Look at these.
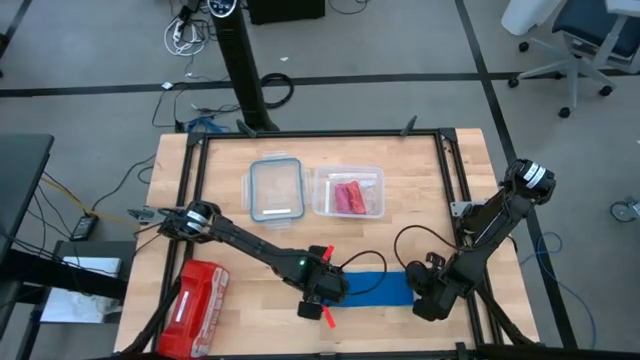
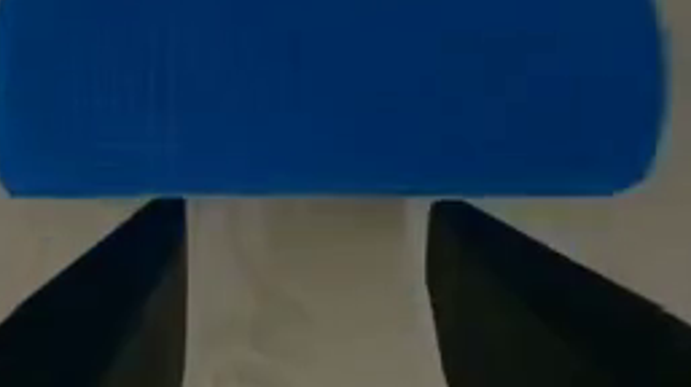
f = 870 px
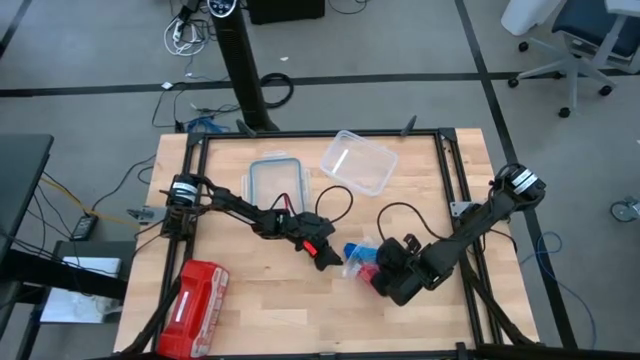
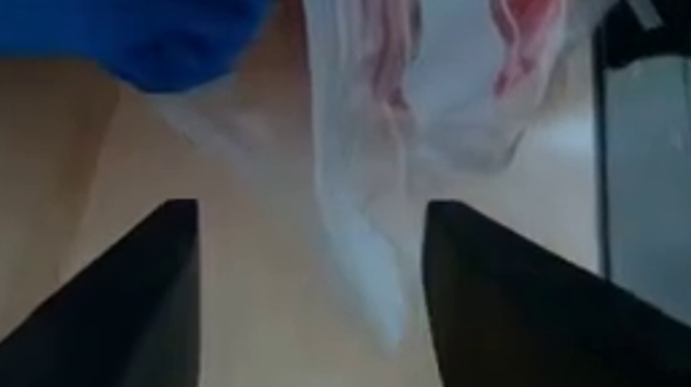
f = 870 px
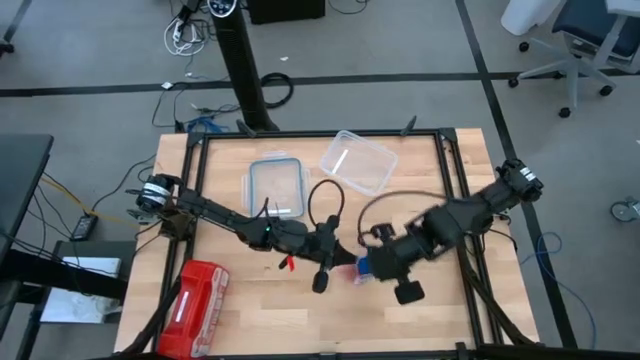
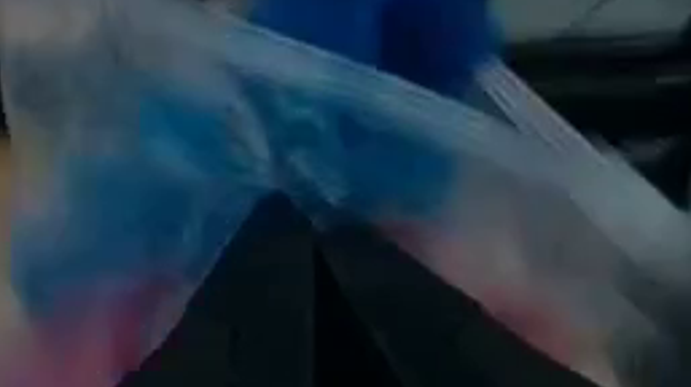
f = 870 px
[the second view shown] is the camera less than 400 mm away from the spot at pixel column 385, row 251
yes
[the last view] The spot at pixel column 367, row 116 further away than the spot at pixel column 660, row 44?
no
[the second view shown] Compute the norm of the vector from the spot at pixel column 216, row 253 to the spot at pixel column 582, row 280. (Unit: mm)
Looks like 98 mm.
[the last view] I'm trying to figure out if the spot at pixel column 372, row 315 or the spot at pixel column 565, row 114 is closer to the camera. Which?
That's the spot at pixel column 372, row 315.
